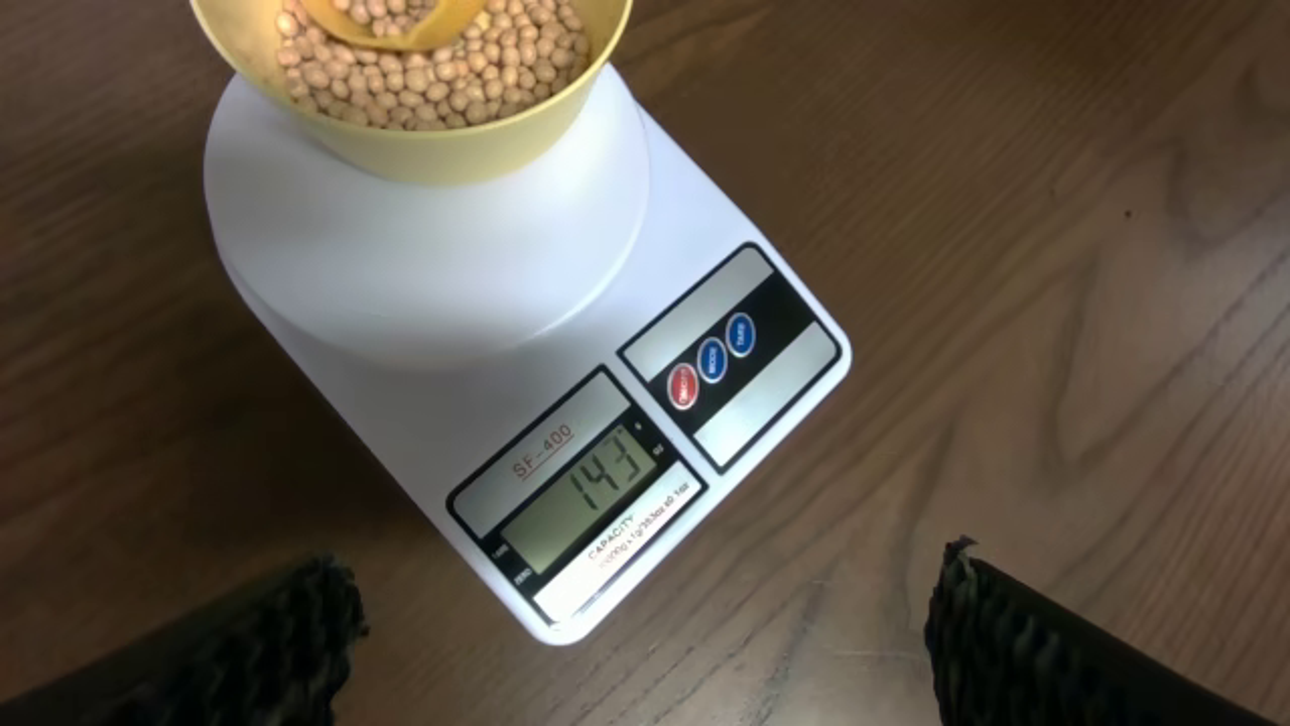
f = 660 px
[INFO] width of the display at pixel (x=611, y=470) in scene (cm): 1.8
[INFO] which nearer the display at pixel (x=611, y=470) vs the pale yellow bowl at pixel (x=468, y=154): pale yellow bowl
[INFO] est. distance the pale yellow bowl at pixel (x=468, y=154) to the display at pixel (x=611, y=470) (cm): 10.7
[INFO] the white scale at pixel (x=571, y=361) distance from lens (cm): 22.0
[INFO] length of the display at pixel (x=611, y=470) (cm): 5.2
